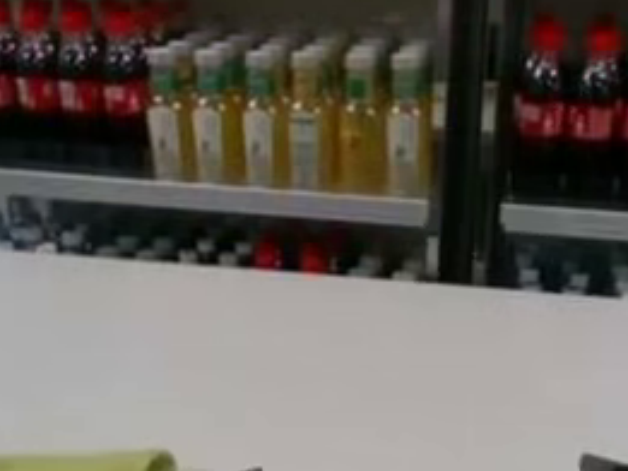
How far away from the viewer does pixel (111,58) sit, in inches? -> ~48.6 in
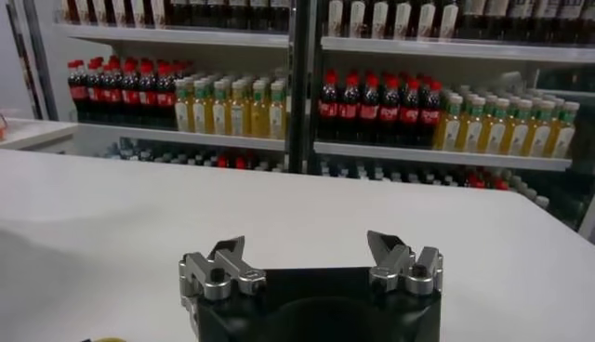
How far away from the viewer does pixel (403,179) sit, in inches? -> ~49.9 in
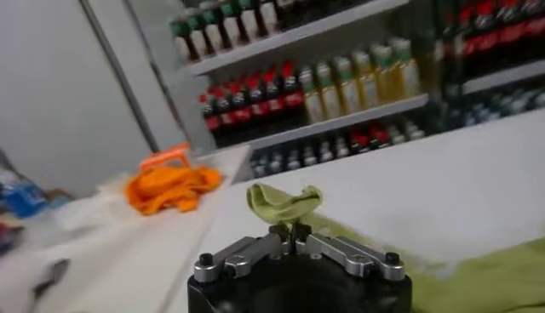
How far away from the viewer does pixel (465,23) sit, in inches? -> ~36.9 in
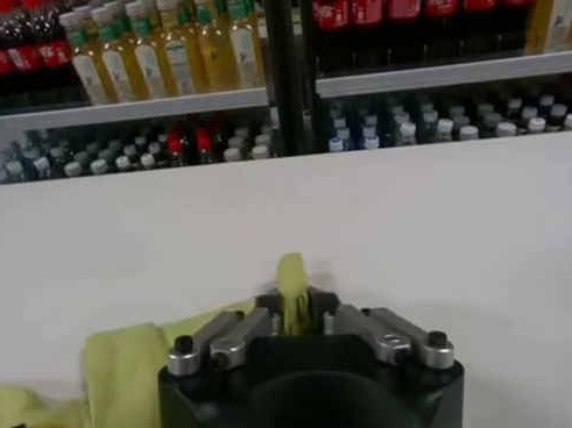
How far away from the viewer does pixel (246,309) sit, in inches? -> ~9.4 in
